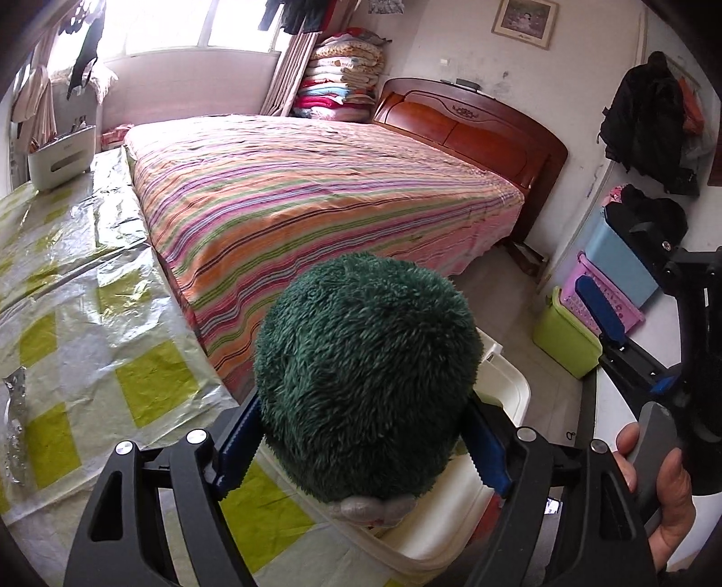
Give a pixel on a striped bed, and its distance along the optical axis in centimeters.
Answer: (325, 199), 43 cm
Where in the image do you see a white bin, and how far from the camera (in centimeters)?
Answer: (510, 393), 24 cm
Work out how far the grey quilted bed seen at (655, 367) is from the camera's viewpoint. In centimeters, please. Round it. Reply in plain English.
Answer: There isn't a grey quilted bed in this view.
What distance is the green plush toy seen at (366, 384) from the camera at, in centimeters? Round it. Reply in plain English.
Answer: The camera is 8 cm from the green plush toy seen at (366, 384).
